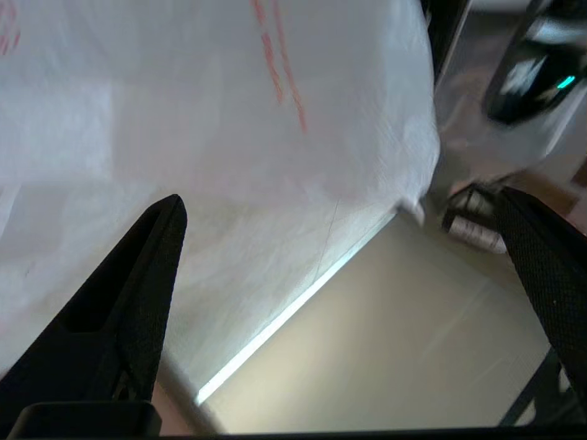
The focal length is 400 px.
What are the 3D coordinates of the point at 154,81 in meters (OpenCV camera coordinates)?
(-0.081, -0.081, 0.238)

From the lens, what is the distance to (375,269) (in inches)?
37.52

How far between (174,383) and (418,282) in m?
0.615

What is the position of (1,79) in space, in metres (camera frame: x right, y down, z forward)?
(-0.150, -0.073, 0.212)

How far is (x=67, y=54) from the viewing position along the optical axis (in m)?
0.217

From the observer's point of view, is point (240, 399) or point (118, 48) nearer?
point (118, 48)

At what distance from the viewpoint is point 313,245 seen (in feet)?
2.629

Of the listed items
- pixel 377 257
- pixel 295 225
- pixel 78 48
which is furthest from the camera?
pixel 377 257

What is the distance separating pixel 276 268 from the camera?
0.755m

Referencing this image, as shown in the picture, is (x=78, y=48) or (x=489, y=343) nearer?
(x=78, y=48)

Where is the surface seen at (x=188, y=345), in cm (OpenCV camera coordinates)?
(-18.2, 21.8, 69.9)

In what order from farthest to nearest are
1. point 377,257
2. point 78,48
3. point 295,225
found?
point 377,257
point 295,225
point 78,48

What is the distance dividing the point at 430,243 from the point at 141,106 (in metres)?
0.863

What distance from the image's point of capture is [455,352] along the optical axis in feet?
2.833

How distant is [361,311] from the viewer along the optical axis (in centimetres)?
90.1

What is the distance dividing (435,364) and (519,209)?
84.3cm

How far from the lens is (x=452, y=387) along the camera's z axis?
0.848 metres

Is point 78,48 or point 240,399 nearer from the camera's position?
point 78,48

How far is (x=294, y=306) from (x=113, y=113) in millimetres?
708

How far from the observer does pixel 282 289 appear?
0.820m

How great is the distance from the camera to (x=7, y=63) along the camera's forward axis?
0.684 ft

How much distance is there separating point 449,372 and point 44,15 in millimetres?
900

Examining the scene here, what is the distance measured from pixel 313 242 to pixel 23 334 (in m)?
0.487
